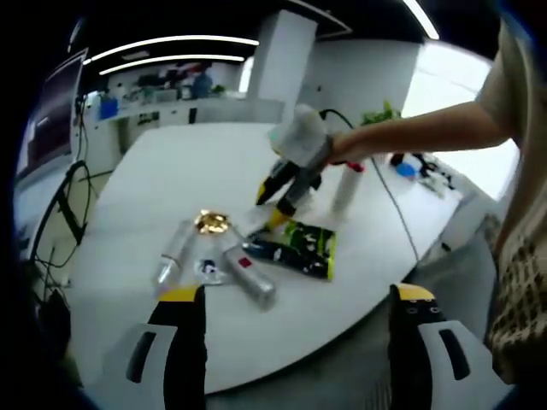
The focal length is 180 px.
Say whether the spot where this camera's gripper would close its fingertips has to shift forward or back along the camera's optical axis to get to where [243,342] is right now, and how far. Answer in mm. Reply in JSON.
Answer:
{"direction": "forward", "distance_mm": 39}

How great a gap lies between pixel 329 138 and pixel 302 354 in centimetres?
28.1

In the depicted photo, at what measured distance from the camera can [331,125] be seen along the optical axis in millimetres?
2812

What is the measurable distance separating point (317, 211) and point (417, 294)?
12.94 inches

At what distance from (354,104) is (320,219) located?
271.9cm

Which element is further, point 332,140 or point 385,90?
point 385,90

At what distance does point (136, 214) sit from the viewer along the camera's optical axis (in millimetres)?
270

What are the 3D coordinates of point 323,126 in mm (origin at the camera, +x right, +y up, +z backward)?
(44, 109, -217)

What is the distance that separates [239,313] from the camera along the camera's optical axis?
0.193 m

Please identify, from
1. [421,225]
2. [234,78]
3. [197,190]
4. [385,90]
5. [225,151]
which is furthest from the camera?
[234,78]

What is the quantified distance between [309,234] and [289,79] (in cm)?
285.8

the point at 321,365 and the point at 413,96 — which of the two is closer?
the point at 321,365

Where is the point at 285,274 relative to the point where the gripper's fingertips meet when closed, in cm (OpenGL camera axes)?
(-0.3, -4.5, -13.3)

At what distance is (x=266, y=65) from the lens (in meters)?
1.978

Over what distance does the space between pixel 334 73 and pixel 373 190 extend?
292.9cm

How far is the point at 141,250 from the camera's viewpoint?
0.709ft

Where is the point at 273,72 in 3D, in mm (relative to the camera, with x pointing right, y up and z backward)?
(-231, 2039, -2104)

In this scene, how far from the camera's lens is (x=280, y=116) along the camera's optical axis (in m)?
1.900

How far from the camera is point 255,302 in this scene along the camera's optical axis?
8.27 inches

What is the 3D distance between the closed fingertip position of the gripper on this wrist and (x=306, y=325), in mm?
122

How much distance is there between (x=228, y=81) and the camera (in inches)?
156.48

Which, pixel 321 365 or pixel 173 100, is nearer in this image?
pixel 321 365

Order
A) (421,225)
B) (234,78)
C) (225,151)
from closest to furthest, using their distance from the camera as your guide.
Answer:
(421,225), (225,151), (234,78)

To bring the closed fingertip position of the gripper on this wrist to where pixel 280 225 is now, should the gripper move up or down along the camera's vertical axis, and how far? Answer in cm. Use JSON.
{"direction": "up", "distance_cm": 2.5}

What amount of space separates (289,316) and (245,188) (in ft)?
1.013

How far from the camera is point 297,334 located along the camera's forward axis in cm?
18.4

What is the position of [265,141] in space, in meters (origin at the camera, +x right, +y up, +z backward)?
(-0.109, 0.311, -0.775)
